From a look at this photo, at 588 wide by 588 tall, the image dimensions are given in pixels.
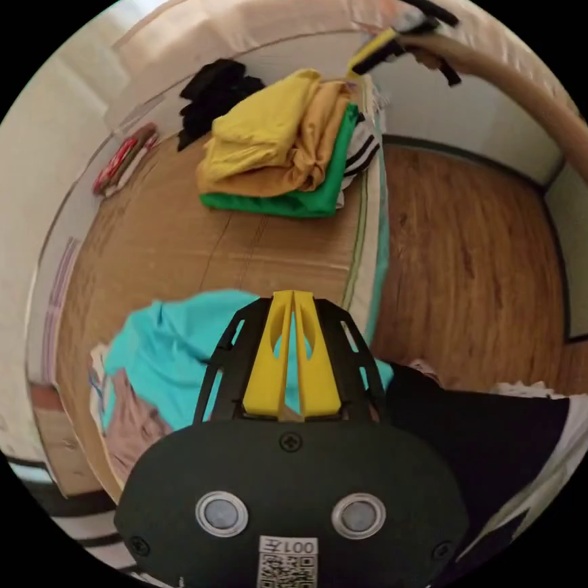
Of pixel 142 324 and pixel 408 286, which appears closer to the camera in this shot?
pixel 142 324

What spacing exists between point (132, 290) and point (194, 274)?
0.296 m

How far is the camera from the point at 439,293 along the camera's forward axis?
2.639 feet

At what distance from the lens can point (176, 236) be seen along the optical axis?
1.561ft

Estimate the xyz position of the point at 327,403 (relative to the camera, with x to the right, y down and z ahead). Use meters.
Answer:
(0.012, 0.040, 0.062)

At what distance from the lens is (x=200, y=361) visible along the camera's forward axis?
0.294 metres

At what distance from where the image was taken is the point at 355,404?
0.061 meters

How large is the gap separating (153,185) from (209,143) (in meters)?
0.587

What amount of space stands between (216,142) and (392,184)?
1118 mm

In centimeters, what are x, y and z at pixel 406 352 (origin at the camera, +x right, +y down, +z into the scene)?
(53.5, 27.8, 78.8)

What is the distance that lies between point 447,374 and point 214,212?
45.44 inches

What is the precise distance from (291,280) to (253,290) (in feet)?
0.251

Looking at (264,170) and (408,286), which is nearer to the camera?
(264,170)

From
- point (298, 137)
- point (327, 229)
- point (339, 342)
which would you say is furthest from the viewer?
point (327, 229)

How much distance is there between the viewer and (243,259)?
0.379 metres

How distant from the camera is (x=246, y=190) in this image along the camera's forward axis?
0.317 metres

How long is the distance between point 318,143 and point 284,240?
0.192 metres

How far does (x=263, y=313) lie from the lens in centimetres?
10.2

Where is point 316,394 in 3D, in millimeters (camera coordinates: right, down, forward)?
(8, 38, 66)

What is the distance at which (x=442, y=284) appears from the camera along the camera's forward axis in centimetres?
81.1

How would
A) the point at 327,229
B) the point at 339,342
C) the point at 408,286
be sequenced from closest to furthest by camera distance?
1. the point at 339,342
2. the point at 327,229
3. the point at 408,286

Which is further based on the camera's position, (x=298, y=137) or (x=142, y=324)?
(x=142, y=324)

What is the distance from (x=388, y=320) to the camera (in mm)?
851
